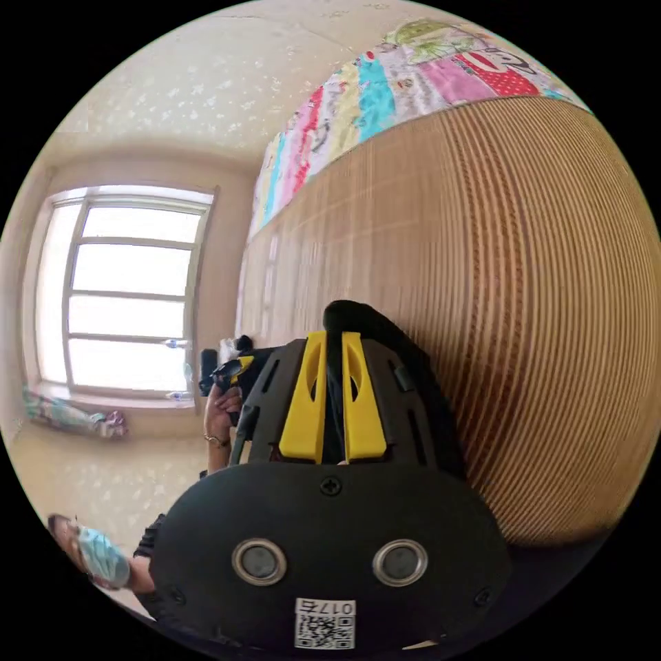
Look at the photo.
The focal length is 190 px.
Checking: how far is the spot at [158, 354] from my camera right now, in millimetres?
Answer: 1396 mm or so.
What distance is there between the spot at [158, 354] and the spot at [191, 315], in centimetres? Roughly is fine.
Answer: Somewhere around 55 cm.
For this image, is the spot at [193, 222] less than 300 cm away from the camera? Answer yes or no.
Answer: Yes.
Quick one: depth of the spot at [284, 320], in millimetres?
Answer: The spot at [284, 320] sits about 623 mm away.
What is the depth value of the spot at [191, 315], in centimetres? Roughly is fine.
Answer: Around 143 cm.
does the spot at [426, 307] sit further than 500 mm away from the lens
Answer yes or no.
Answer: No.
